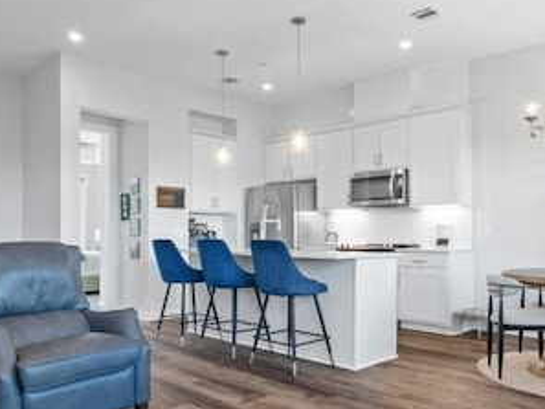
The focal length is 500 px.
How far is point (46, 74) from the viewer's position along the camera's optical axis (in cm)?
564

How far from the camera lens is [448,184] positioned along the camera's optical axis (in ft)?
18.3

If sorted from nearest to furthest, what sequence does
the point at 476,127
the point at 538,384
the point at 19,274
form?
the point at 19,274 → the point at 538,384 → the point at 476,127

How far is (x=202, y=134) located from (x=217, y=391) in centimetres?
423

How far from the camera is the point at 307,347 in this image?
4.16 metres

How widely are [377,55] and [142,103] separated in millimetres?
2827

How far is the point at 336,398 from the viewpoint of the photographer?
3124 mm

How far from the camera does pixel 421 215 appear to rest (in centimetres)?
611

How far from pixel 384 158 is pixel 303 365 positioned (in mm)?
3071

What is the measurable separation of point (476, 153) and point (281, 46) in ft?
8.15

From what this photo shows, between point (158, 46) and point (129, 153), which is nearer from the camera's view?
point (158, 46)

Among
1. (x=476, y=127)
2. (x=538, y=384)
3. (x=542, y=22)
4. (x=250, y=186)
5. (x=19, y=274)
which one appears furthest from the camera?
(x=250, y=186)

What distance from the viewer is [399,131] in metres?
6.01

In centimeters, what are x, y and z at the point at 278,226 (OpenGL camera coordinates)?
(6, -33, -710)

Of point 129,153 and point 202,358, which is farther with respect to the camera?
point 129,153

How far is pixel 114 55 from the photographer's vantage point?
549 centimetres

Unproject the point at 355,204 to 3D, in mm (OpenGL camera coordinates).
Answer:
(1024, -15, -6296)

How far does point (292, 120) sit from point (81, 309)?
17.7 ft

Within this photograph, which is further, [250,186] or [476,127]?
[250,186]

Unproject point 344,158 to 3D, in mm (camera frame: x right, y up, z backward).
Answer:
(911, 578, -6509)

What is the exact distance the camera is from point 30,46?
516 cm

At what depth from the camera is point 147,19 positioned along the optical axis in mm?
4601

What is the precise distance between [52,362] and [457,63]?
17.8ft
